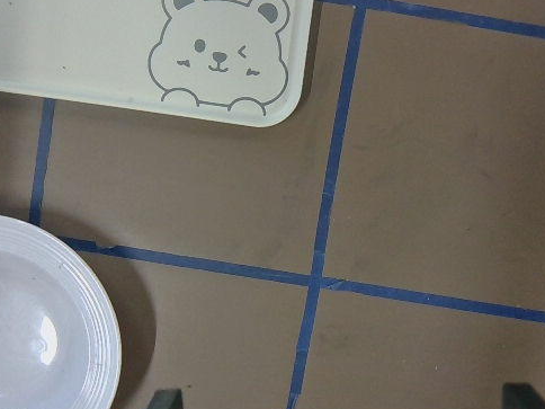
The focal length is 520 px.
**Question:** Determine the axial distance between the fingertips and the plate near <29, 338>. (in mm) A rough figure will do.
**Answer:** The plate near <29, 338> is 280 millimeters ahead.

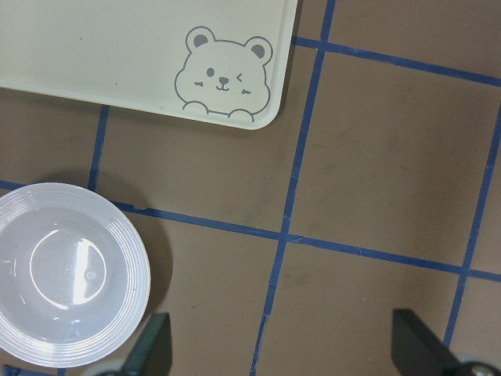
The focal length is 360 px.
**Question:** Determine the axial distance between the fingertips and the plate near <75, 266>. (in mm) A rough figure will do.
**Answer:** The plate near <75, 266> is 285 millimeters ahead.

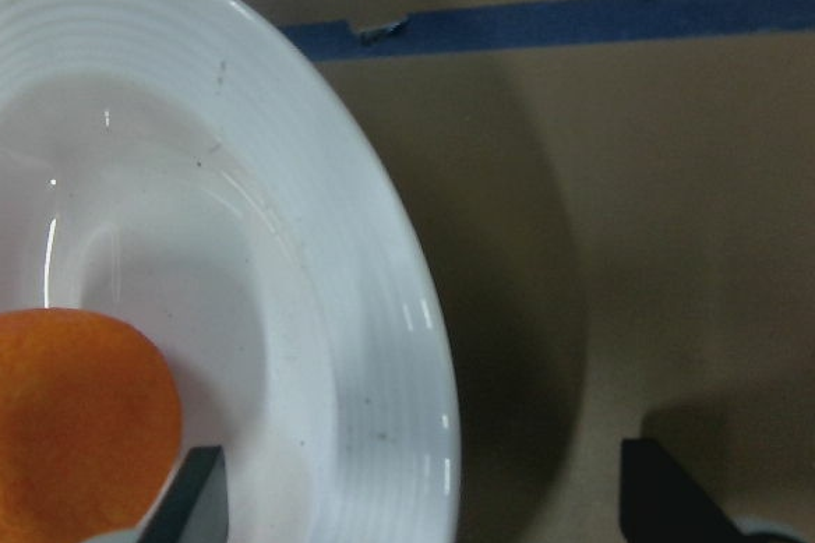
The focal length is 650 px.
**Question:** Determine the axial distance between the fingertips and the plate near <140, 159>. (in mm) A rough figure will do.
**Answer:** The plate is 30 millimeters ahead.

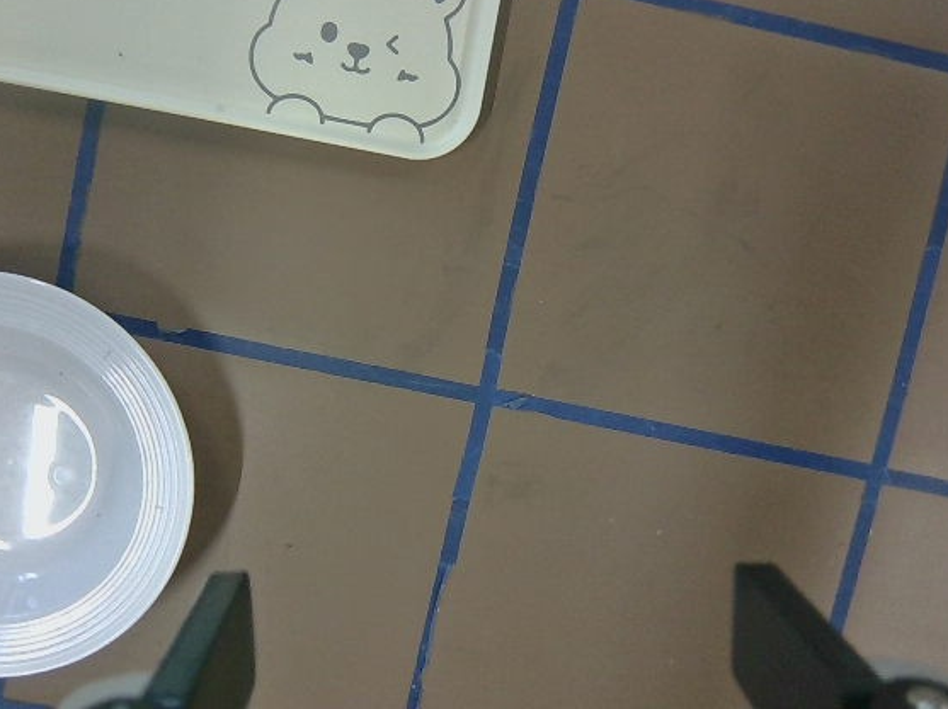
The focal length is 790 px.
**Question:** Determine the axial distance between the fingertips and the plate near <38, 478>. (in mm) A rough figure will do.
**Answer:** The plate near <38, 478> is 281 millimeters ahead.

